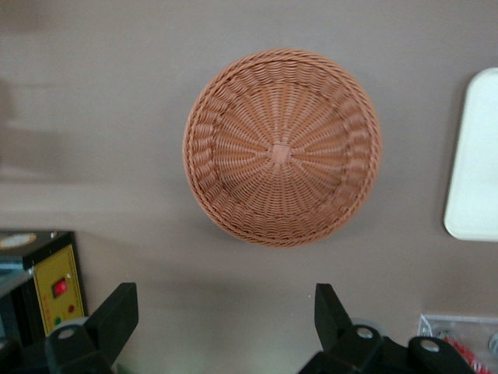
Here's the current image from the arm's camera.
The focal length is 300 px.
Relative to my fingers, the reddish-brown wicker basket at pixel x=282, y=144 is on my right.
In this camera frame, the fingers aim at the reddish-brown wicker basket once they move up.
The along-axis distance from the fingertips to the reddish-brown wicker basket works out to 338 mm.
